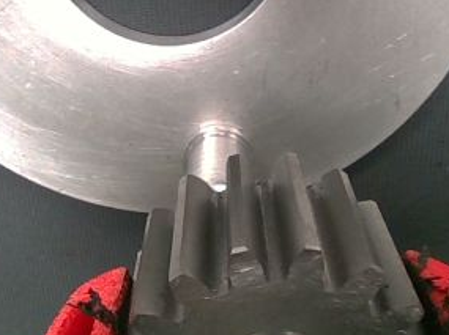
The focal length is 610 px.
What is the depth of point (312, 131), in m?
0.14
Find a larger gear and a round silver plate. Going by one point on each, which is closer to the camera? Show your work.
Larger gear: pixel (276, 309), depth ~ 7.5 cm
Round silver plate: pixel (90, 107), depth ~ 13.8 cm
Depths: 7.5 < 13.8
Answer: larger gear
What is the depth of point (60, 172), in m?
0.14
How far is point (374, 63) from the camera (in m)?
0.13
